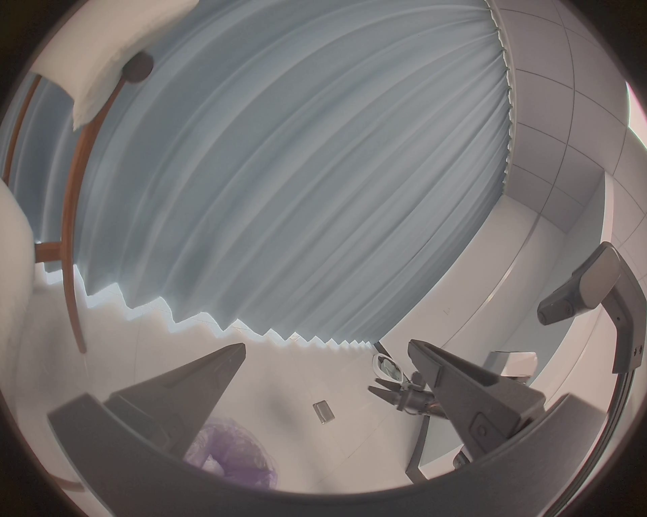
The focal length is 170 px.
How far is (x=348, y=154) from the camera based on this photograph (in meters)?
0.588

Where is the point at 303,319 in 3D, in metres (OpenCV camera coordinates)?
(-0.111, 0.345, 0.971)

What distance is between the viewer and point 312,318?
1.090 m

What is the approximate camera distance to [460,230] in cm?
138.7

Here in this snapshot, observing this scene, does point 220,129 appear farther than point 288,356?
No

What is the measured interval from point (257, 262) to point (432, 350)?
671mm

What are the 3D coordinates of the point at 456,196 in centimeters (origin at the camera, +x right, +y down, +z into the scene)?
(96.7, -45.6, 103.7)

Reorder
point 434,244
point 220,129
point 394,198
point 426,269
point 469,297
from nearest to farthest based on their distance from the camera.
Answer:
point 220,129 → point 394,198 → point 434,244 → point 426,269 → point 469,297

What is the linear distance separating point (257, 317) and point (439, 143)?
1.283 m

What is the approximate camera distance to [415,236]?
1.057m

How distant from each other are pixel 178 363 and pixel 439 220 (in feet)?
5.354

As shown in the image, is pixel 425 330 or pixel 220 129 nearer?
pixel 220 129

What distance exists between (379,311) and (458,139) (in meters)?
1.370

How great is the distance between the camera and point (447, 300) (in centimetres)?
184.8

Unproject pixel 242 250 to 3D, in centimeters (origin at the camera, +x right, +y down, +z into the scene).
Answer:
(-29.3, -3.3, 59.9)

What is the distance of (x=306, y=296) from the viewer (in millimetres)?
931

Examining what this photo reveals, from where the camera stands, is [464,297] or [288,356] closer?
[288,356]

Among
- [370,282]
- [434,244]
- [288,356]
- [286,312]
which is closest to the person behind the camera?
[286,312]

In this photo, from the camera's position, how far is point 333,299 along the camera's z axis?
3.383 ft

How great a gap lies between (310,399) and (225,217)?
36.99 inches

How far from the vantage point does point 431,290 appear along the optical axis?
1.991m

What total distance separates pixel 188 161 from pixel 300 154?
0.966 feet

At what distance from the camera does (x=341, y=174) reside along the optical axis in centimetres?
59.8
